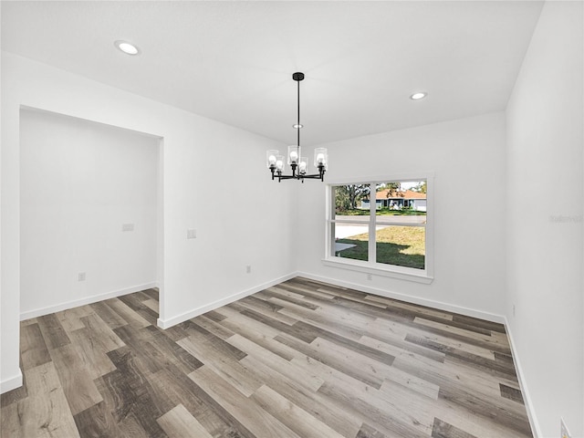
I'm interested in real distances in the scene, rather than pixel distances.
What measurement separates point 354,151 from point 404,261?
2.09 metres

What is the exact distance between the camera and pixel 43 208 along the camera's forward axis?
10.8 feet

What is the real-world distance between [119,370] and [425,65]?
153 inches

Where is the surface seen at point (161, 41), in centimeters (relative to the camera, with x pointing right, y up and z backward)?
(-98, 134, -182)

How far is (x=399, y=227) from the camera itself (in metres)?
4.05

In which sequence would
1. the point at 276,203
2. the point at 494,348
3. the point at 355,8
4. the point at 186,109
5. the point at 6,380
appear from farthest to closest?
the point at 276,203 > the point at 186,109 > the point at 494,348 > the point at 6,380 > the point at 355,8

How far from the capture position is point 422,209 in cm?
382

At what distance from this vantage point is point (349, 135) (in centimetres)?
417

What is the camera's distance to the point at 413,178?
3.75m

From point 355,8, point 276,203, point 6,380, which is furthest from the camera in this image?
point 276,203

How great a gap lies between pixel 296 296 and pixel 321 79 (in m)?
3.18

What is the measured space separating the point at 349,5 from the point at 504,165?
113 inches

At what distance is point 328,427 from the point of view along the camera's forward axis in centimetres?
166

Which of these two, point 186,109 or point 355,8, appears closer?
point 355,8

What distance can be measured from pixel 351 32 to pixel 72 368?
12.1ft

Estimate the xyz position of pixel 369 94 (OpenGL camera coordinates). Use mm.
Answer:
(850, 1373, -2658)

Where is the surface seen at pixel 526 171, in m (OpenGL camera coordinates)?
(1.89, 0.39, -1.95)

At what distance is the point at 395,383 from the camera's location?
2.08 m

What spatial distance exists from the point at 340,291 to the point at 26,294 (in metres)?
4.52

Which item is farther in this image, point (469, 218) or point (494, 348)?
point (469, 218)

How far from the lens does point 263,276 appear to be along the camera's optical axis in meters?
4.43

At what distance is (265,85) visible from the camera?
8.11 feet

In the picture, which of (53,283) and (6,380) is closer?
(6,380)
